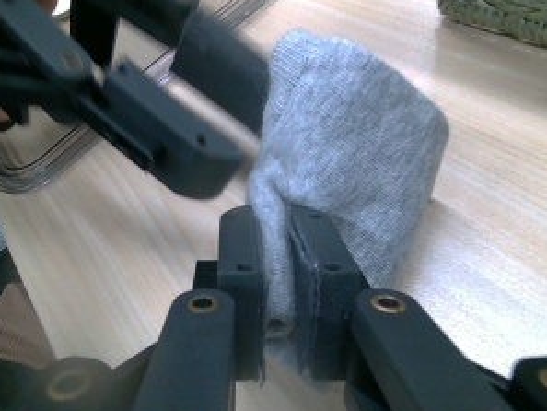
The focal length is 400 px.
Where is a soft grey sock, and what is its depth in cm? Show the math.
Location: (354, 128)
Edges: (251, 177), (422, 209)
Apparent span = √((422 − 251)² + (209 − 177)²) = 174 px
Real span ≈ 4.1 cm
Distance from the camera = focal length × real span ÷ apparent span = 400 × 4.1 ÷ 174 = 9.4 cm
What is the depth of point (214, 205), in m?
0.15
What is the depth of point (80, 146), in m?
0.20
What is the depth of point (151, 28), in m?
0.14
